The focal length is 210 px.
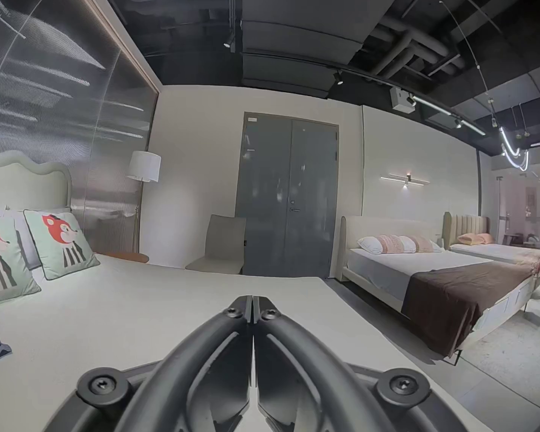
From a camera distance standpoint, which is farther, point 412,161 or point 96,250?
point 412,161

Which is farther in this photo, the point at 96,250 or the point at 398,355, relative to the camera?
the point at 96,250

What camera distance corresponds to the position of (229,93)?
280.9 cm

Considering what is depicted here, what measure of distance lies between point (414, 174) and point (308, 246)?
2320 millimetres

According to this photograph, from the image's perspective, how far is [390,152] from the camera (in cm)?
314.7

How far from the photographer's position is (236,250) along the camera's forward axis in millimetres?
1994

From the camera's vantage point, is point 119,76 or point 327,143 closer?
point 119,76

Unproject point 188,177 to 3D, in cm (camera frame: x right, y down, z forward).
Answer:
(-111.6, -52.0, 276.2)

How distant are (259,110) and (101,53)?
2.226m

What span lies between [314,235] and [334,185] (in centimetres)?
78.8

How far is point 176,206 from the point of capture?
2739 mm

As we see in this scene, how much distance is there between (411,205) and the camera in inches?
126.78

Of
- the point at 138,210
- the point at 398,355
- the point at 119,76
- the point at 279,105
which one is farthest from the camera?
the point at 279,105

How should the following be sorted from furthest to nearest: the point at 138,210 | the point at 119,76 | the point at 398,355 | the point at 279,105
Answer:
the point at 279,105
the point at 138,210
the point at 119,76
the point at 398,355

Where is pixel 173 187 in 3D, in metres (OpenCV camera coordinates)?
(-1.315, -0.384, 2.730)

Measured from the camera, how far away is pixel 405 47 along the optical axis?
2.054m

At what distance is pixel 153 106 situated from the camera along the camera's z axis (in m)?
2.614

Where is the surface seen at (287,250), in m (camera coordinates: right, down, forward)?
(0.244, 0.494, 3.005)

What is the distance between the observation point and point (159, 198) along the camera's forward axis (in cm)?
269.6

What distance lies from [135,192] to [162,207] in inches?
17.12

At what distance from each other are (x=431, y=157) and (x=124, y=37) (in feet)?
16.812

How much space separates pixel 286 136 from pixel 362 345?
9.260 ft

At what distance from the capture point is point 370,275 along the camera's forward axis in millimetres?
2205
